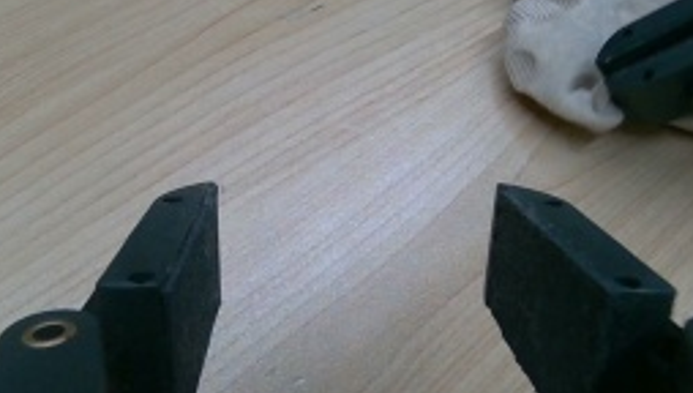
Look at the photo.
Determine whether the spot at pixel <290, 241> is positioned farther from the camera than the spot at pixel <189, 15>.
no
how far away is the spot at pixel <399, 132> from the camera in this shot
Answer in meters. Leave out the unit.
0.198
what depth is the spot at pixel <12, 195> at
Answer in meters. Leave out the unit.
0.173
